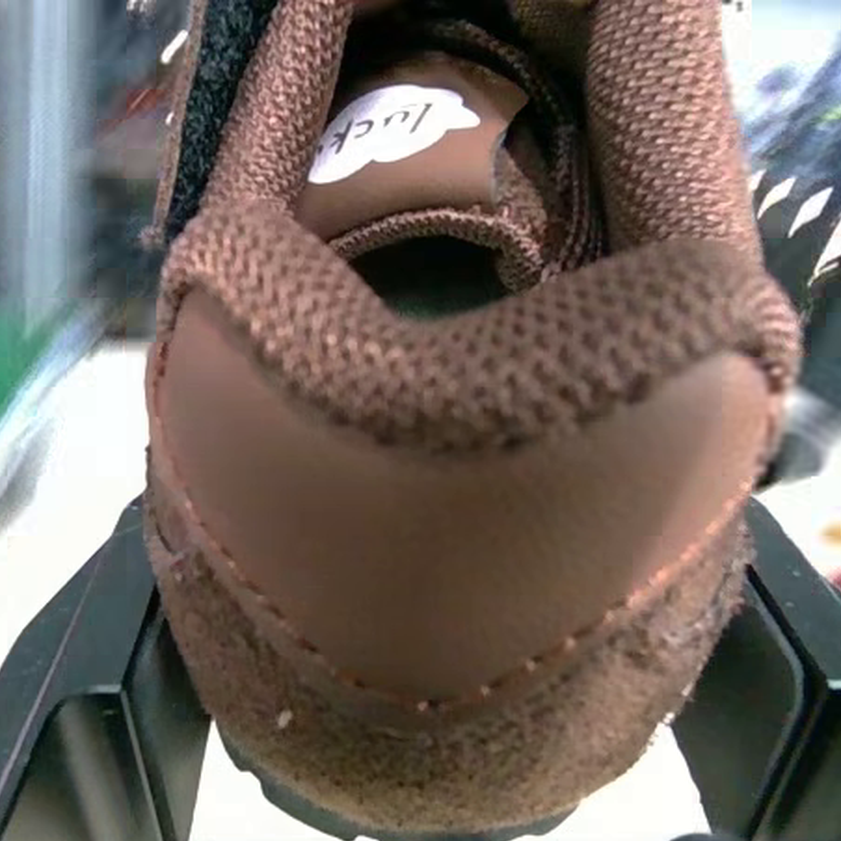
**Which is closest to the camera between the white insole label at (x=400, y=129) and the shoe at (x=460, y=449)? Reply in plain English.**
The shoe, I think.

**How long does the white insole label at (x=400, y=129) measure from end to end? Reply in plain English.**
Approximately 1.7 cm.

